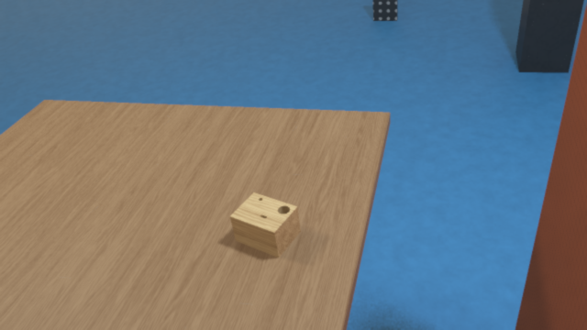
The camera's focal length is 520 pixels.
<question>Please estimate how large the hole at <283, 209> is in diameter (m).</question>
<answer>0.021 meters</answer>
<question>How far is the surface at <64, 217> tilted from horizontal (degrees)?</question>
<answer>0 degrees</answer>
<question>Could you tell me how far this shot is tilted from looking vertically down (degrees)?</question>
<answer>54 degrees</answer>
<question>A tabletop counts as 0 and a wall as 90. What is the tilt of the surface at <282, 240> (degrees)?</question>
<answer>90 degrees</answer>
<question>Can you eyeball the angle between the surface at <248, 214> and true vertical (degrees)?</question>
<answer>90 degrees</answer>
